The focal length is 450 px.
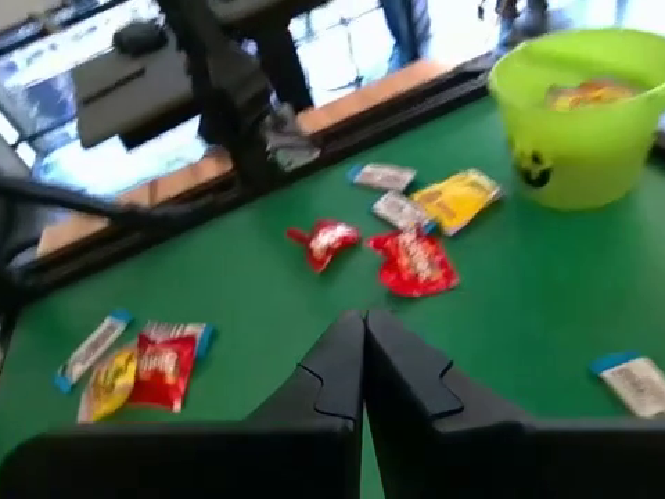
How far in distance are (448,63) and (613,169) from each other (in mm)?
394

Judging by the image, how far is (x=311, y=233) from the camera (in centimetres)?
48.1

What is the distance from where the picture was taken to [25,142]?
3009 mm

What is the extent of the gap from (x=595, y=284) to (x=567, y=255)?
0.121ft

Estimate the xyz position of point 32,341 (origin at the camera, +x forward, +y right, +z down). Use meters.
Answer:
(0.516, -0.352, 0.108)

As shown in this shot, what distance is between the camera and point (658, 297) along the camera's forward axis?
34.1cm

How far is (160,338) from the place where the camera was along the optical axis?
0.43 m

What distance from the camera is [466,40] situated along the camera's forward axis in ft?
9.16

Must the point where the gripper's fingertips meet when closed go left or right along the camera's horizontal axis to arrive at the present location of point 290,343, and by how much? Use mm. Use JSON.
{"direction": "left", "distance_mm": 47}

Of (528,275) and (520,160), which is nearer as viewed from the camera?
(528,275)

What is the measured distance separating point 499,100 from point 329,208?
0.22 meters

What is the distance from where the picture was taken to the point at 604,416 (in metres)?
0.29

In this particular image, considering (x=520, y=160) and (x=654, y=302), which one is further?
(x=520, y=160)

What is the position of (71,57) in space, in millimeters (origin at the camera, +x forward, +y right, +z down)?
(2940, -1745, -1281)

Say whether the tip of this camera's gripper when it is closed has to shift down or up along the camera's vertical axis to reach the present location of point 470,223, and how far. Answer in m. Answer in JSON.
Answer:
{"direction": "up", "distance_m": 0.044}

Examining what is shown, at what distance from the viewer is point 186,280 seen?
51.8 cm

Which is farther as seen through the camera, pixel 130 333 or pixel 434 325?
pixel 130 333

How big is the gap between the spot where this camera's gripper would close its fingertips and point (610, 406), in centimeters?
26.9

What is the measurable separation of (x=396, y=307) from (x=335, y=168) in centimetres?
25.4

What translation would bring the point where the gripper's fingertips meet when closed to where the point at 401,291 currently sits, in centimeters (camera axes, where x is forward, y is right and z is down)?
(29.5, 5.3, 1.9)

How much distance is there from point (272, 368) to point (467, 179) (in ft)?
0.93

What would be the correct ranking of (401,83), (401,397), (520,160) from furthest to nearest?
(401,83)
(520,160)
(401,397)

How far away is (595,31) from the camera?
1.368 feet

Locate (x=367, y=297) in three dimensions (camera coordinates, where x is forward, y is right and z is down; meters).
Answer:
(0.423, 0.033, 0.045)

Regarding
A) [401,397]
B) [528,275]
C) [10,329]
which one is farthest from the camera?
[10,329]

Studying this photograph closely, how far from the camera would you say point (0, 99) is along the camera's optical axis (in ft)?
9.44

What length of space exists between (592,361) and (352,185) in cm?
32.8
